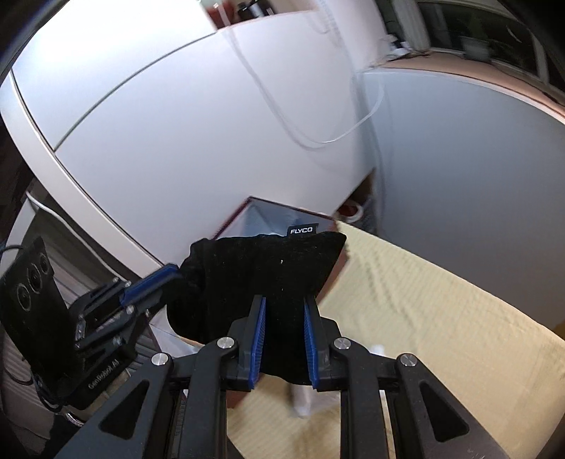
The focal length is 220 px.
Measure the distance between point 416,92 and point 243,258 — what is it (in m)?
0.530

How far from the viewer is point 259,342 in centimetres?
8.3

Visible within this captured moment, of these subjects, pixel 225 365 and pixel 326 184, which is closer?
pixel 225 365

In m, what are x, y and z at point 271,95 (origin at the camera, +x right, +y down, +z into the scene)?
(-0.023, -0.266, 0.324)

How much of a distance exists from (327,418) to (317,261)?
0.230 m

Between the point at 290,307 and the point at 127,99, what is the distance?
322mm

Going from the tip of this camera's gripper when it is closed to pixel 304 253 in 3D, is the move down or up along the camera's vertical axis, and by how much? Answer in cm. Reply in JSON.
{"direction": "up", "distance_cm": 3.1}

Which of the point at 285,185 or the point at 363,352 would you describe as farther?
the point at 285,185

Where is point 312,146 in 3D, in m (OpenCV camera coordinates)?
(0.062, -0.212, 0.437)

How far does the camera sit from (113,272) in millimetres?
270

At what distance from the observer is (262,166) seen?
38.2 centimetres

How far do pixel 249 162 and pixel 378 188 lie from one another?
1.693 feet

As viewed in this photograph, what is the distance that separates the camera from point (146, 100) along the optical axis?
0.206 m

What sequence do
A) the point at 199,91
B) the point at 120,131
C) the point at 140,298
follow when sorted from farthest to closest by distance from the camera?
1. the point at 199,91
2. the point at 120,131
3. the point at 140,298

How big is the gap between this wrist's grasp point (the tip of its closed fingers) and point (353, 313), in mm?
194

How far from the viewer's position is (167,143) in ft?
0.848

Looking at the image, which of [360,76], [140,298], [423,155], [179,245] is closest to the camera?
[140,298]

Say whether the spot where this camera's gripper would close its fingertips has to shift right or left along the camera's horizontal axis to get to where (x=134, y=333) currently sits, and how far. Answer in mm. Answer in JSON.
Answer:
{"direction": "left", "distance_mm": 103}

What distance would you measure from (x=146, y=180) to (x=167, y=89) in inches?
5.46

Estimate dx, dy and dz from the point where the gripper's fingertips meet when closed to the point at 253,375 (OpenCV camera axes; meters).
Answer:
(-0.012, 0.008, -0.065)

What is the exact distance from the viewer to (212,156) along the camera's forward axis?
12.39 inches

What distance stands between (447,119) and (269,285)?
0.535 metres

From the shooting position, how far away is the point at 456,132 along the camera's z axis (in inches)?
13.20

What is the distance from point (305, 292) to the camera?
10.8 centimetres

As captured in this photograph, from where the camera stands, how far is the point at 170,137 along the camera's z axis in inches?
10.13

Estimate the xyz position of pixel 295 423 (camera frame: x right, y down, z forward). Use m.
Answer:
(0.015, 0.236, 0.213)

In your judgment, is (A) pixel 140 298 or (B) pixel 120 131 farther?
(B) pixel 120 131
